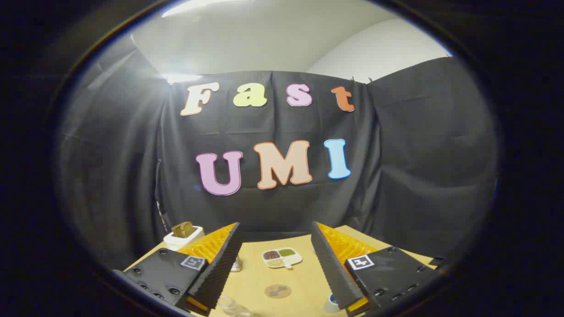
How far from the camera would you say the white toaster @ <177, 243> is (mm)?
338mm.
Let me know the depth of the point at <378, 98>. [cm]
113.9cm.
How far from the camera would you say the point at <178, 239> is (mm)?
364mm.
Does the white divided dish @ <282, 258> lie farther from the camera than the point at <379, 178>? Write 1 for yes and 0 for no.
0
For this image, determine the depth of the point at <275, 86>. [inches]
40.8in.
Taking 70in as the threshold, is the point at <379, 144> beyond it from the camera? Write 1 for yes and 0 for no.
0
